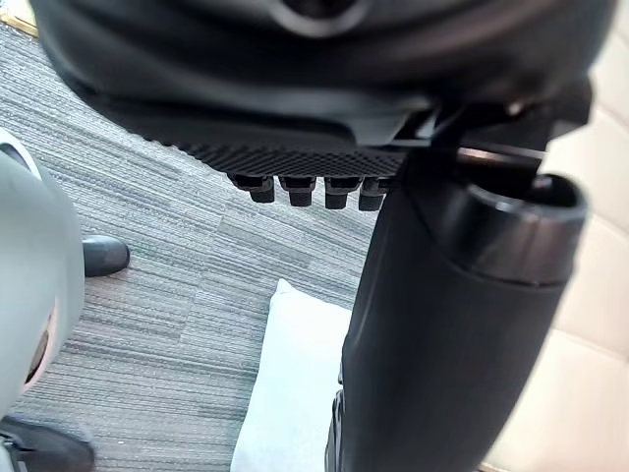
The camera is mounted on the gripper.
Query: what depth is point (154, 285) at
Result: About 20.4 inches.
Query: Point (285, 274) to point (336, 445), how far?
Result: About 21.7 inches.
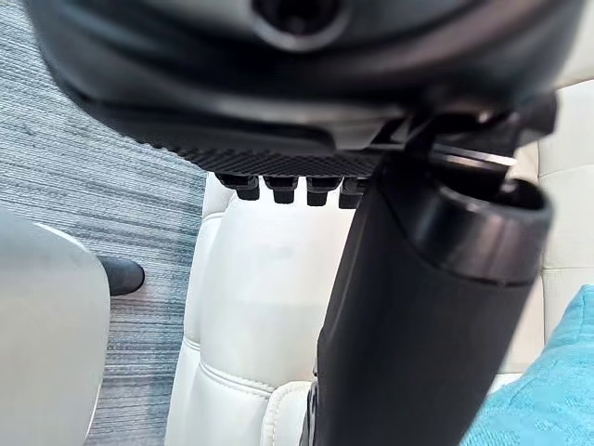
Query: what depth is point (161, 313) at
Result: About 20.7 inches.
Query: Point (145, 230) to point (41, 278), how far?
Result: About 15.7 inches.
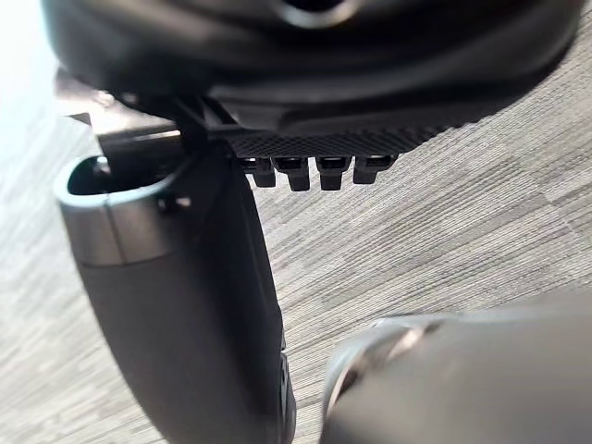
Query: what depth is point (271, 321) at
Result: About 2.8 inches.
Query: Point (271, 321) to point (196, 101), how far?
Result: About 2.1 inches.
